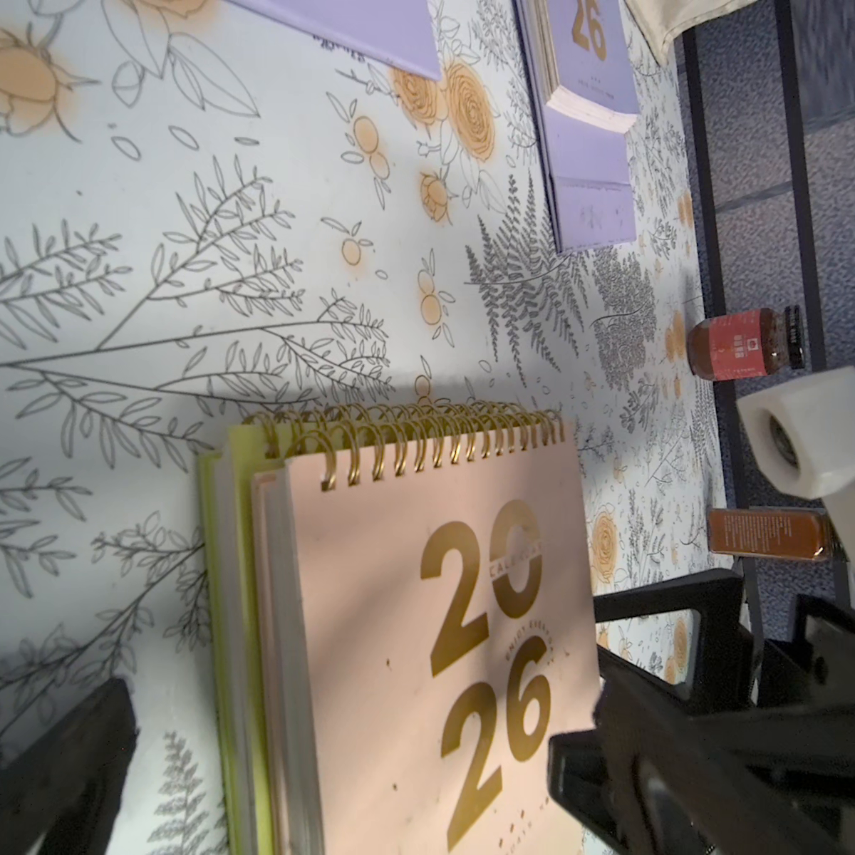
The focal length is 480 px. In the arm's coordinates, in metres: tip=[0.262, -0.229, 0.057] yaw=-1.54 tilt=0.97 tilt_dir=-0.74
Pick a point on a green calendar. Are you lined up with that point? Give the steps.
Green calendar: at (215, 593)
Spot straight below the gripper: (332, 685)
Error right in the picture ≈ -0.013 m
Error up in the picture ≈ 0.015 m
Picture right, in the arm's axes = (cos(yaw), sin(yaw)) = (cos(-1.54), sin(-1.54)) = (0.031, -1.000)
Picture up, in the arm's axes = (-sin(yaw), cos(yaw)) = (1.000, 0.031)
Move = error right × picture right + error up × picture up = -0.013 × (0.031, -1.000) + 0.015 × (1.000, 0.031) = (0.015, 0.013) m
Goal = tip + move = (0.262, -0.229) + (0.015, 0.013) = (0.277, -0.216) m
Distance to move = √(0.015² + 0.013²) = 0.01985 m
Lined up (within 0.02 m)? 0.01985 < 0.02, so yes
